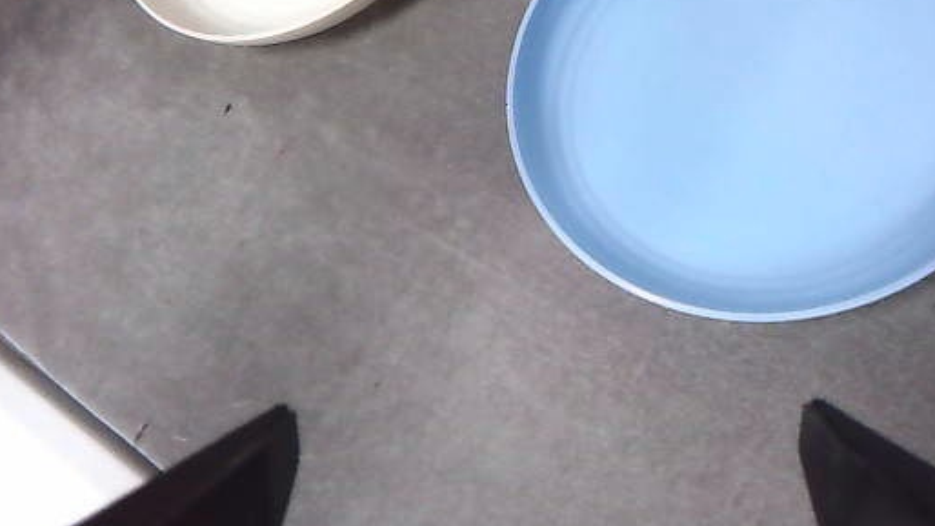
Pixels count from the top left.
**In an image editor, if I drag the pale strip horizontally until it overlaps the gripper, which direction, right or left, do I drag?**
right

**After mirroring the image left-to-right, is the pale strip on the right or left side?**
right

